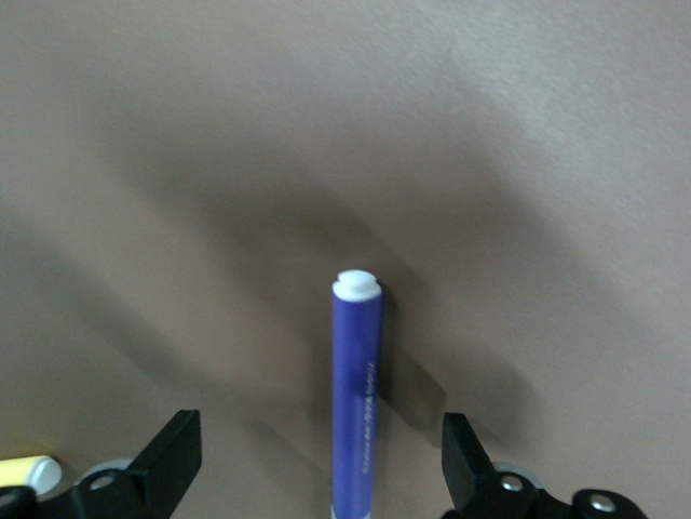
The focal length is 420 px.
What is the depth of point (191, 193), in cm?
13.7
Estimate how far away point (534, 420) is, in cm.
14.3
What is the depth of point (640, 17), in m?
0.102
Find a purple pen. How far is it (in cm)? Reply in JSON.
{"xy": [356, 297], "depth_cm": 12.8}
